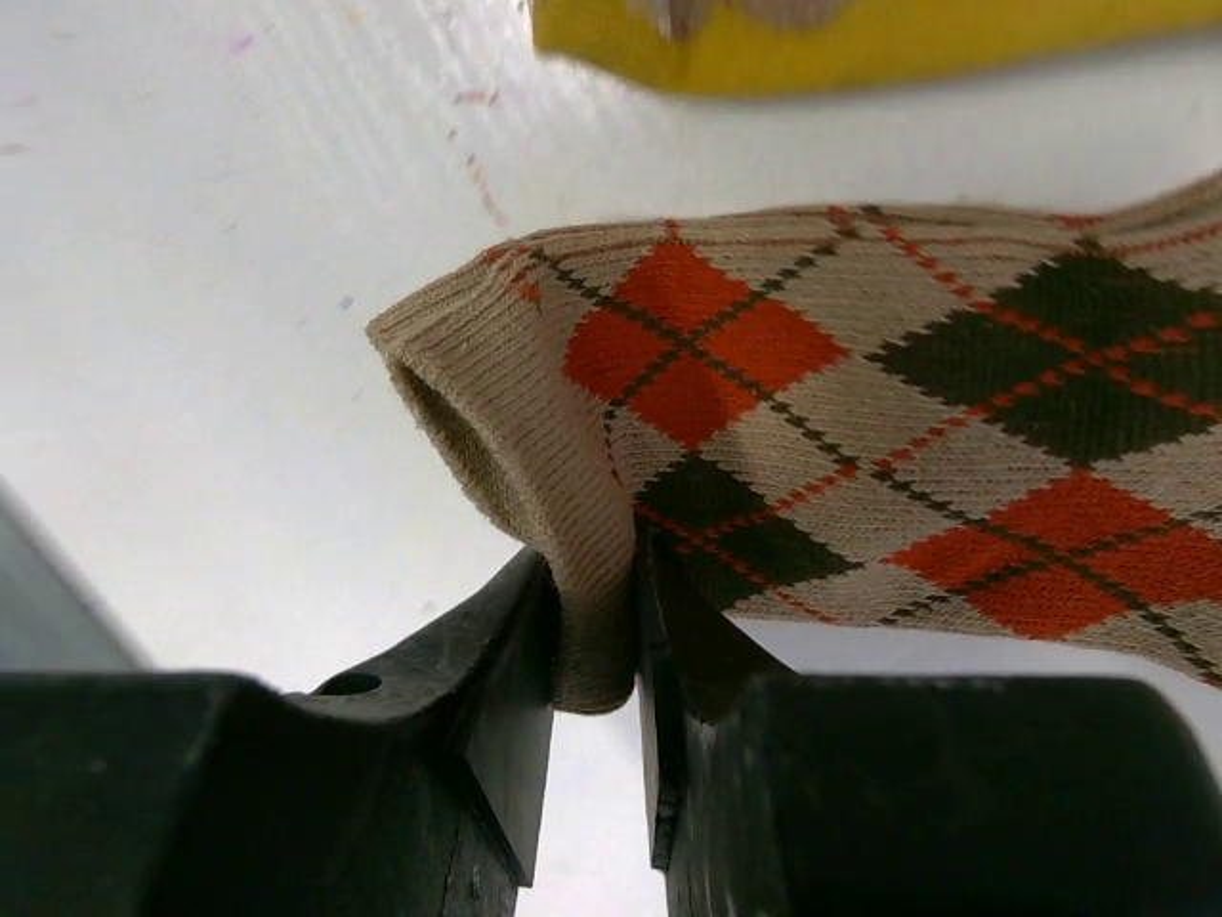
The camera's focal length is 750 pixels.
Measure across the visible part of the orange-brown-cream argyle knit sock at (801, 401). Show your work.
True size ≈ 7.8 cm
Endpoints: (794, 208), (811, 620)
Size in the image = √((811 − 794)² + (620 − 208)²) = 412 px
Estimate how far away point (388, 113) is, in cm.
13.9
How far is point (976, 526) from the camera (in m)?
0.129
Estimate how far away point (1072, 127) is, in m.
0.106
